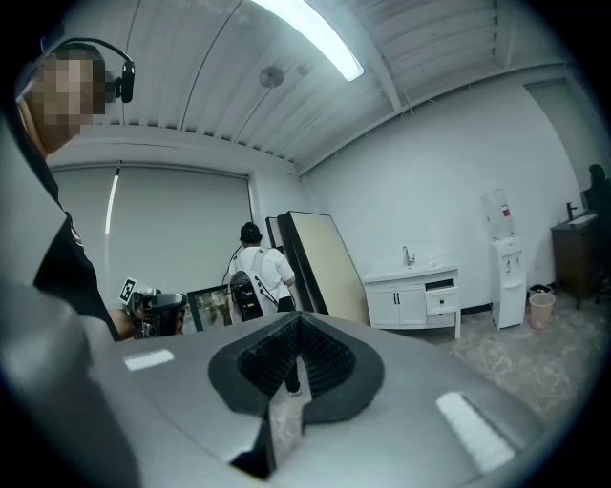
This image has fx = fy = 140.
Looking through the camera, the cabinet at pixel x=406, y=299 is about 1.289 m away.
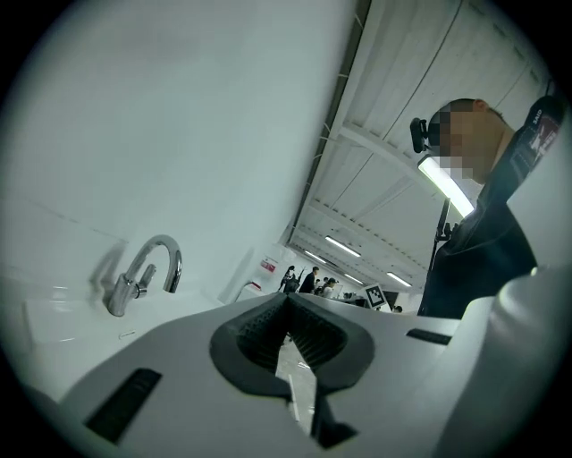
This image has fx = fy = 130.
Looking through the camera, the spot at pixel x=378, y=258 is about 4.026 m away.
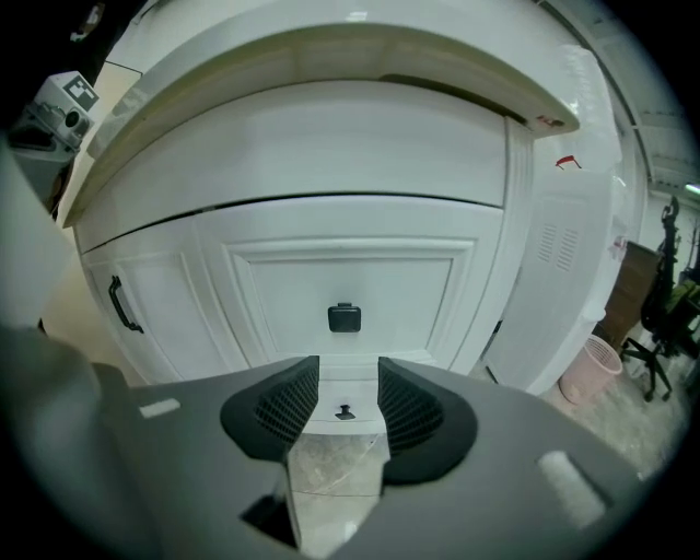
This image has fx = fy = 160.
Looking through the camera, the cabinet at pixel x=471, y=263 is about 0.155 m away.
